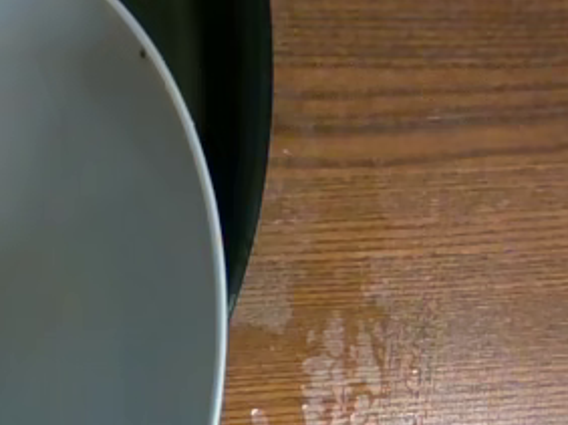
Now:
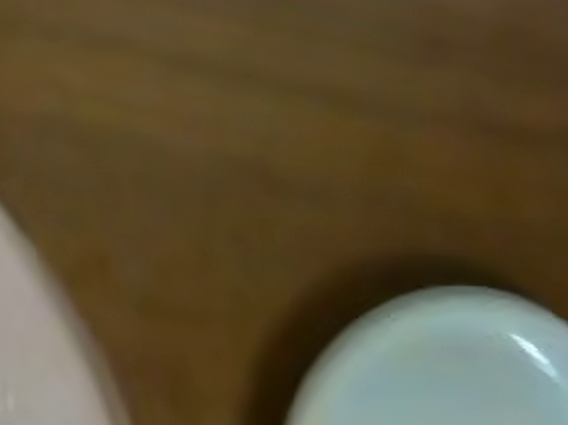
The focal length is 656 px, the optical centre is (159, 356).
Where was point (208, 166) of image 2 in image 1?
out of view
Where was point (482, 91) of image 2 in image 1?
out of view
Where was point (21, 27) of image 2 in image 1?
out of view
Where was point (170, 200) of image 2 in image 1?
out of view
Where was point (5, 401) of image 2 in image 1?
moved
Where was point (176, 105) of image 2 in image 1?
out of view
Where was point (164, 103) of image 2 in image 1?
out of view
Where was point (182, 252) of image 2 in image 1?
out of view
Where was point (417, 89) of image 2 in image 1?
out of view
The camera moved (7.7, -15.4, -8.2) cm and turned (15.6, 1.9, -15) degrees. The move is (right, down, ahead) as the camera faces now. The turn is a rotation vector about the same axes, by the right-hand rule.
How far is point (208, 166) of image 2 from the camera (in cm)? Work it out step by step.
Match in image 1: out of view, so can't triangulate
Estimated depth ≈ 32.0 cm
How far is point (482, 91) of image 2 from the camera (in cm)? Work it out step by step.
Match in image 1: out of view, so can't triangulate
Estimated depth ≈ 34.2 cm
